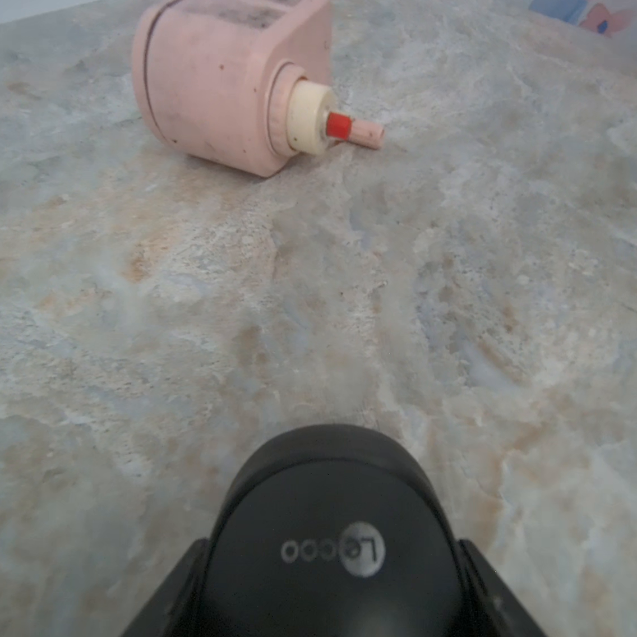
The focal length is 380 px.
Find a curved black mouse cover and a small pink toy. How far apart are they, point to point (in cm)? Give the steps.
Curved black mouse cover: at (334, 582), depth ≈ 6.5 cm
Small pink toy: at (229, 61), depth ≈ 14.8 cm
Gap in the image plane ≈ 14.8 cm
Depth gap = 14.8 − 6.5 = 8.3 cm
Total distance = √(gap in the image plane² + depth gap²) = √(14.8² + 8.3²) = 17.0 cm
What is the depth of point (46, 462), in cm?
11.6
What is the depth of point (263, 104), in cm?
15.6
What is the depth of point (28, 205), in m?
0.179
